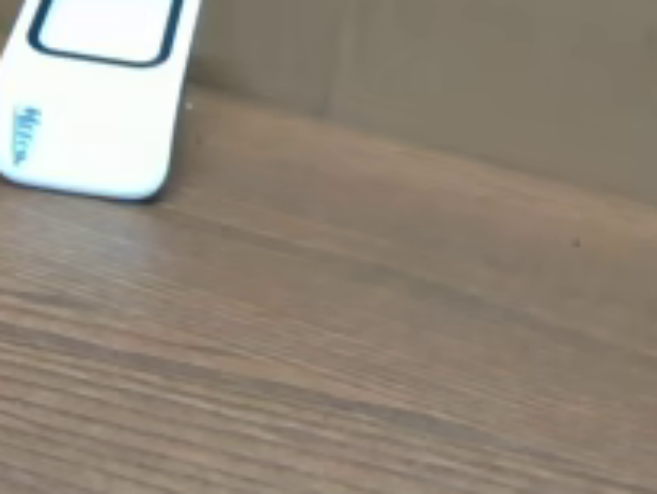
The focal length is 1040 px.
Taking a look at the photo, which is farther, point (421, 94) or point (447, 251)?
point (421, 94)

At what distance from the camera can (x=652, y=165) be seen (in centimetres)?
61.7

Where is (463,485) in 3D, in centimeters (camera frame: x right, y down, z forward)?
(4.9, 8.6, 38.7)

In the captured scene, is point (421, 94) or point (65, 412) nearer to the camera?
point (65, 412)

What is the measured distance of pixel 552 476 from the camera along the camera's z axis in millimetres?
398

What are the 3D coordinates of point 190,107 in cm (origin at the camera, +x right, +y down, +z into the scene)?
(-8.5, -8.7, 64.0)

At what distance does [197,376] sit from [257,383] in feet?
0.079

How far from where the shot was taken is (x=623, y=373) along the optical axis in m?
0.466

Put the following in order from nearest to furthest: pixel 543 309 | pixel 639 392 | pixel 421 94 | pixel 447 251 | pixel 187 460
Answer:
pixel 187 460, pixel 639 392, pixel 543 309, pixel 447 251, pixel 421 94

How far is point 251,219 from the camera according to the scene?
528mm

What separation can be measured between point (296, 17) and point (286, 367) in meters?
0.281

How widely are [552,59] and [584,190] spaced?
0.082 m

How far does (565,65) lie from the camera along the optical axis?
1.980 ft

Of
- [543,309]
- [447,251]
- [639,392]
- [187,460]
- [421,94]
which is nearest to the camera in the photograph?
[187,460]

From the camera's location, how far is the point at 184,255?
19.27 inches

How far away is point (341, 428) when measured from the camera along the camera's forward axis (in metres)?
0.401

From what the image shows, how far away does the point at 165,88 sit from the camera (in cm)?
50.4

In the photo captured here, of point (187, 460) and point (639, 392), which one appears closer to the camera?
point (187, 460)

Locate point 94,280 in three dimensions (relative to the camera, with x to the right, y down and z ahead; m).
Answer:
(-0.103, 0.014, 0.459)

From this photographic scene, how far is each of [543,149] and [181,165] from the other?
0.723ft

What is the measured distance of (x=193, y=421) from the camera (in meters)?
0.391

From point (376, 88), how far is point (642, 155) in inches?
6.47

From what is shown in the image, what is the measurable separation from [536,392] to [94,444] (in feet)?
0.602
